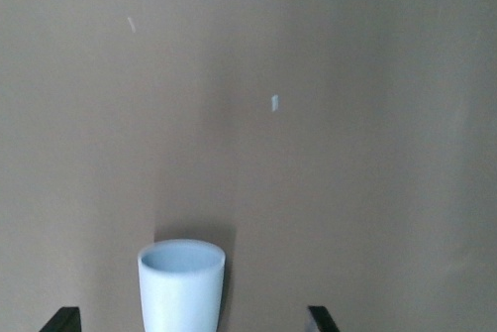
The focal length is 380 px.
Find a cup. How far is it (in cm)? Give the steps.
Location: (181, 311)
Opposite edges: (142, 308), (219, 308)
Span in pixels = 219 - 142 = 77 px
Physical span ≈ 7.3 cm
Depth = focal length * physical span / span in pixels = 380 * 7.3 / 77 = 36.0 cm
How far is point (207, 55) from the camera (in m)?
0.37
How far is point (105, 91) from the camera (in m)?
0.36
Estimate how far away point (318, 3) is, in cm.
37.6
